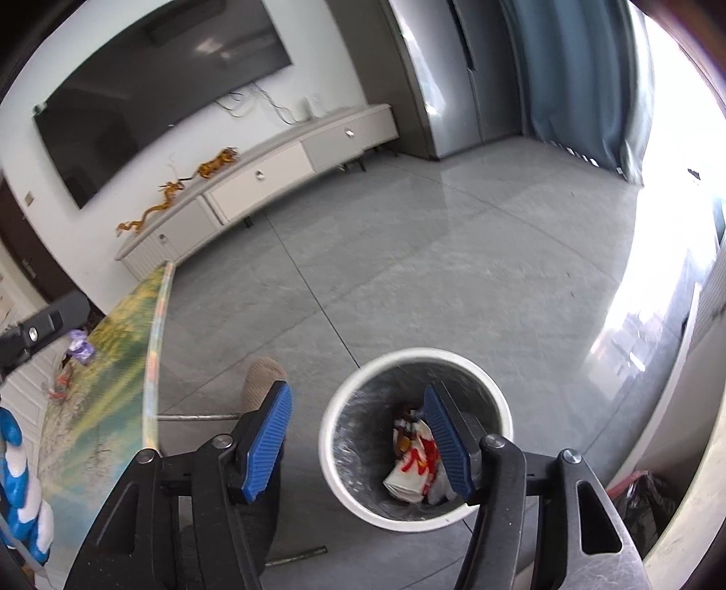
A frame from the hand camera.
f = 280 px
| lens-to-surface at (x=301, y=395) distance | 721 millimeters. |
| the surface at (x=356, y=268) distance to camera | 982 millimeters. |
| depth of the surface at (x=355, y=493) | 302 millimeters. |
| the surface at (x=122, y=354) or the surface at (x=283, y=157) farther away | The surface at (x=283, y=157). |
| more remote of the surface at (x=414, y=309) and the surface at (x=306, y=424) | The surface at (x=414, y=309). |
| the surface at (x=356, y=268) to the surface at (x=122, y=354) straight line | 794 millimeters. |
